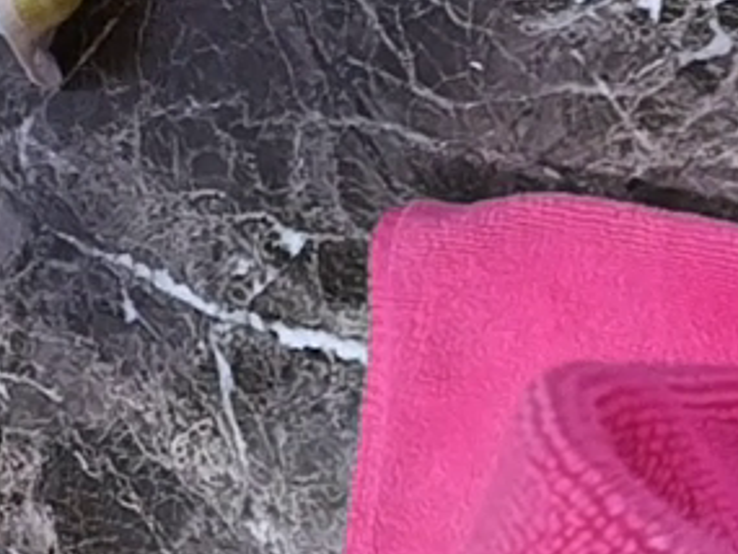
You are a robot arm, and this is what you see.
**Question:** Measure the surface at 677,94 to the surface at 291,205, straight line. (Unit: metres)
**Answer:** roughly 0.104 m

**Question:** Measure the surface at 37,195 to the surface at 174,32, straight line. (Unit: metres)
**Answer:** roughly 0.087 m

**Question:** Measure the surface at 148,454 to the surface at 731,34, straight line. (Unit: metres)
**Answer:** roughly 0.206 m

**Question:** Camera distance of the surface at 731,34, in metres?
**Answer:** roughly 0.165 m

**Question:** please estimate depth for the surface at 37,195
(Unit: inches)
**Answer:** roughly 12.0 in

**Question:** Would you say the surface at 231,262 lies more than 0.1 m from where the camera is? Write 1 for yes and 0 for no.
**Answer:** 1

